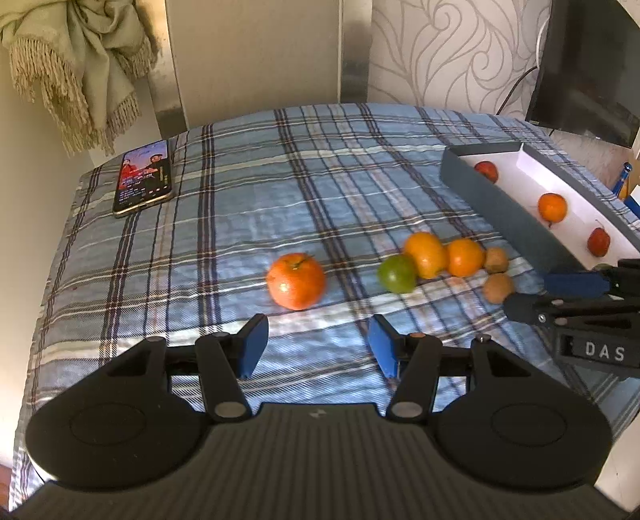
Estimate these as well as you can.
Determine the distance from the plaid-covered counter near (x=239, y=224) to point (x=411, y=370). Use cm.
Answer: Approximately 22.3 centimeters
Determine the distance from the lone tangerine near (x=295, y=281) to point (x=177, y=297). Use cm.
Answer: Approximately 9.8 centimeters
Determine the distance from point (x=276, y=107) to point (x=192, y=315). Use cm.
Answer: Approximately 42.8 centimeters
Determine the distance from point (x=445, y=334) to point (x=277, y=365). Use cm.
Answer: Approximately 11.6 centimeters
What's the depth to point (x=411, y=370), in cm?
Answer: Approximately 7.7 centimeters
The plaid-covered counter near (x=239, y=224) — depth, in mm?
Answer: Approximately 268 millimeters
